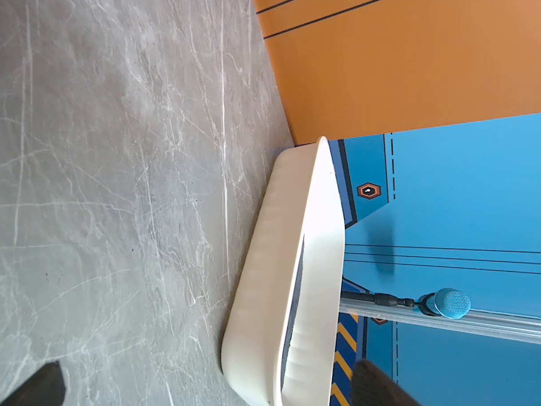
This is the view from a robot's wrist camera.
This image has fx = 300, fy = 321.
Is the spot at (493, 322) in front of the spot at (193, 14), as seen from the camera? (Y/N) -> N
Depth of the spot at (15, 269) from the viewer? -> about 12.8 cm
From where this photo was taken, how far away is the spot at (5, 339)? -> about 12.3 cm
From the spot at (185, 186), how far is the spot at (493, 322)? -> about 90.6 cm
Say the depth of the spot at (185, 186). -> about 26.5 cm
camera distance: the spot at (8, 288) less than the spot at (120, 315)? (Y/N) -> Y
